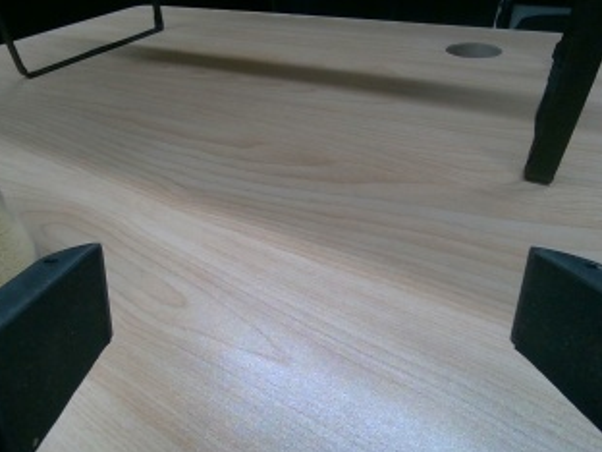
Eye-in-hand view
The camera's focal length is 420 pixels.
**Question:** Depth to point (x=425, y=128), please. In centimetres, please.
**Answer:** 23.6 centimetres from the camera.

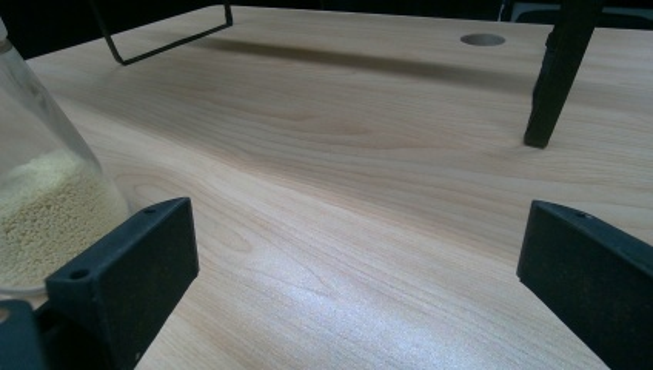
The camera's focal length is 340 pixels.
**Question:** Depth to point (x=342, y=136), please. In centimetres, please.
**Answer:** 20.0 centimetres from the camera.

